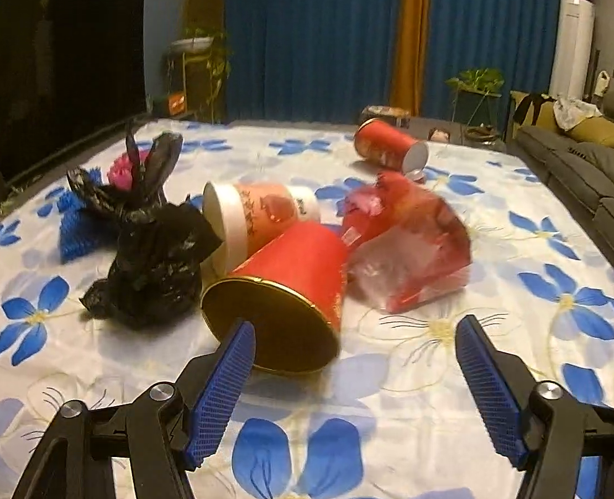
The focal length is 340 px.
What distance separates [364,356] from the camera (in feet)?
0.667

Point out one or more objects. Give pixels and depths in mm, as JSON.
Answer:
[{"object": "black bag", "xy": [157, 258], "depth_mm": 202}, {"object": "pale cup", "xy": [256, 219], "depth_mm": 242}, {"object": "red cup", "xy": [289, 297], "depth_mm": 166}, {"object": "red wrapper", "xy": [410, 247], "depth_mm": 250}]

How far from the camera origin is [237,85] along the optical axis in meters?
3.268

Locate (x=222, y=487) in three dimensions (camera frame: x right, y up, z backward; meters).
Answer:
(-0.045, -0.115, -0.134)

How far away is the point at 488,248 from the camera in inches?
11.79

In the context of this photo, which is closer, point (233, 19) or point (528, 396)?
point (528, 396)

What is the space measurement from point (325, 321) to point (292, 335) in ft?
0.102

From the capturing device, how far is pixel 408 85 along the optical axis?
2.926 m

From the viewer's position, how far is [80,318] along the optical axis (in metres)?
0.224

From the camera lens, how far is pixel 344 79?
3031 millimetres

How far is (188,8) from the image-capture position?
2232mm

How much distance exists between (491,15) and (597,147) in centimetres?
189.8

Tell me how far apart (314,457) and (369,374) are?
63mm

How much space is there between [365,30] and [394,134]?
300.6 cm

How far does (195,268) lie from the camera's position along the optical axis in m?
0.228

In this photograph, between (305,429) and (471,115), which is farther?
(471,115)

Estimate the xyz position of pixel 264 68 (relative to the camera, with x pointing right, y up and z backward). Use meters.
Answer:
(-0.474, 1.817, -3.120)

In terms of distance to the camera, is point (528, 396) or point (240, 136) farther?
point (240, 136)
